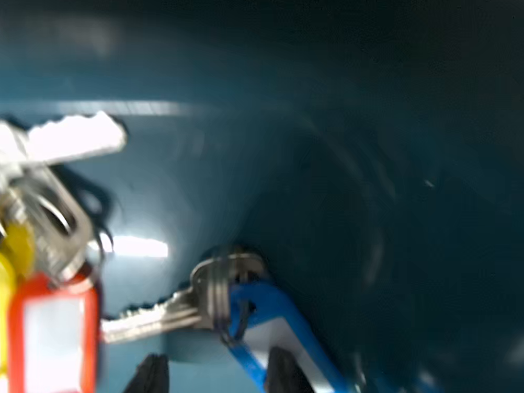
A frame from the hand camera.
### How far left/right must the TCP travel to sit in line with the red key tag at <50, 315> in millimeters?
44 mm to the left

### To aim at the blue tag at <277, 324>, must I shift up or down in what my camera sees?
Up

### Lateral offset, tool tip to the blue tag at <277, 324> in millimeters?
13 mm to the right

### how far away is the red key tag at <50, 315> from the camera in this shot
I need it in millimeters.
Approx. 91 mm

